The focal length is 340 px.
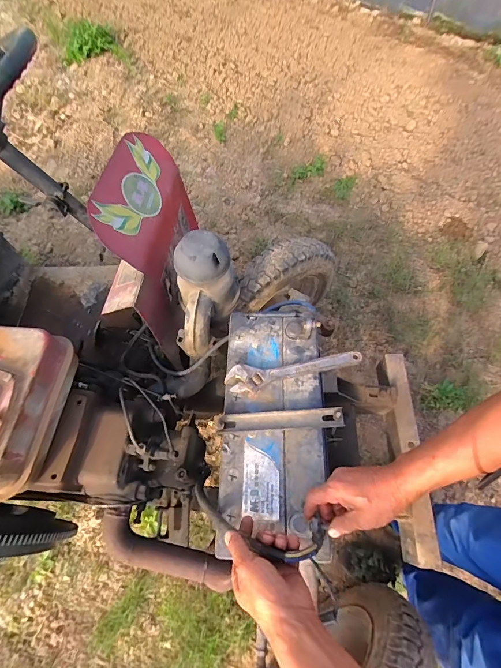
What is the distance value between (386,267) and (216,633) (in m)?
1.487

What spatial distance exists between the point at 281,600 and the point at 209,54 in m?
2.706

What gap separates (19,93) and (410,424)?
2.820m

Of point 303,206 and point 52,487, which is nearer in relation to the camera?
point 52,487

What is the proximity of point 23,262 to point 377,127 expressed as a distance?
80.63 inches

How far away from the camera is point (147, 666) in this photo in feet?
3.103

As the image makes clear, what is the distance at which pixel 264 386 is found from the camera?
0.575 m

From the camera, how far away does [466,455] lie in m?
0.368

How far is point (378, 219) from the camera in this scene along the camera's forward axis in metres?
1.695

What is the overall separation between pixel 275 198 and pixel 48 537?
1.649 m

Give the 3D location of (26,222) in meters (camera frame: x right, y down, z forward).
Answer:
(-1.147, -0.571, 1.714)

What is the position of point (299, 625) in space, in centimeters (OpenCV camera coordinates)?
(4.9, 28.7, 33.0)

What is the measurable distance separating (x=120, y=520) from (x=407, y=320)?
127.2 cm

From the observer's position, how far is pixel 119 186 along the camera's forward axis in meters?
0.704

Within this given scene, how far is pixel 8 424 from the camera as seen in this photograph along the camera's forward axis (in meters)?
0.507

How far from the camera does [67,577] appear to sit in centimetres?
104.7

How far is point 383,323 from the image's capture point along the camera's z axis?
1.428 m

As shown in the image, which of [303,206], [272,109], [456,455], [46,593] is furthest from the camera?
[272,109]

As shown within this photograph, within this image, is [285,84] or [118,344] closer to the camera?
[118,344]

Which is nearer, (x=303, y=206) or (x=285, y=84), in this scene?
(x=303, y=206)

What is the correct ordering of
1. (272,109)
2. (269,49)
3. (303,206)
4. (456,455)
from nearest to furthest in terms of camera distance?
(456,455)
(303,206)
(272,109)
(269,49)

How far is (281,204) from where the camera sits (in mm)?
1737

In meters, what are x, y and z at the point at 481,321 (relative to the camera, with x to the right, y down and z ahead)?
(0.979, -0.055, 1.419)
